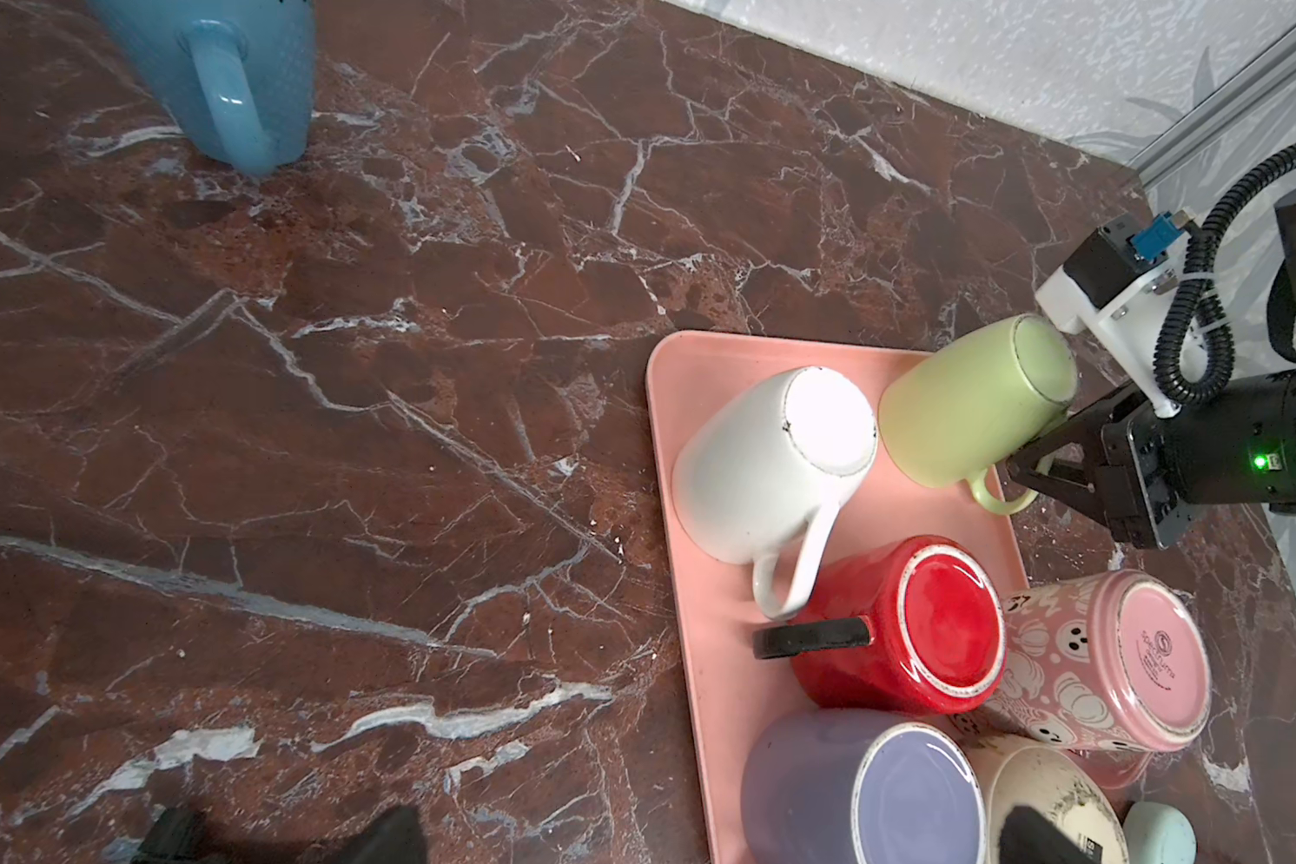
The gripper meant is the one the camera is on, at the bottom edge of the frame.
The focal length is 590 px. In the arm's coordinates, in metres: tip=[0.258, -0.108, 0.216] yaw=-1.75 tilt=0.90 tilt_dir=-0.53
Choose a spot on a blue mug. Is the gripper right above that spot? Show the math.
Blue mug: at (221, 50)
Spot straight below the gripper: (531, 783)
Error right in the image: about -0.151 m
Error up in the image: about 0.242 m
Image right, in the arm's axes = (cos(yaw), sin(yaw)) = (cos(-1.75), sin(-1.75)) = (-0.178, -0.984)
Image up, in the arm's axes = (-sin(yaw), cos(yaw)) = (0.984, -0.178)
Move = error right * image right + error up * image up = -0.151 * (-0.178, -0.984) + 0.242 * (0.984, -0.178) = (0.265, 0.106) m
New position = tip + move = (0.258, -0.108) + (0.265, 0.106) = (0.523, -0.002) m
Distance to move = sqrt(0.265^2 + 0.106^2) = 0.285 m
Lined up (within 0.02 m)? 0.285 >= 0.02, so no
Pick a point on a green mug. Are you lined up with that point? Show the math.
Green mug: at (979, 398)
Spot straight below the gripper: (531, 783)
Error right in the image: about 0.231 m
Error up in the image: about 0.200 m
Image right, in the arm's axes = (cos(yaw), sin(yaw)) = (cos(-1.75), sin(-1.75)) = (-0.178, -0.984)
Image up, in the arm's axes = (-sin(yaw), cos(yaw)) = (0.984, -0.178)
Move = error right * image right + error up * image up = 0.231 * (-0.178, -0.984) + 0.200 * (0.984, -0.178) = (0.156, -0.263) m
New position = tip + move = (0.258, -0.108) + (0.156, -0.263) = (0.414, -0.371) m
Distance to move = sqrt(0.156^2 + (-0.263)^2) = 0.306 m
Lined up (within 0.02 m)? 0.306 >= 0.02, so no
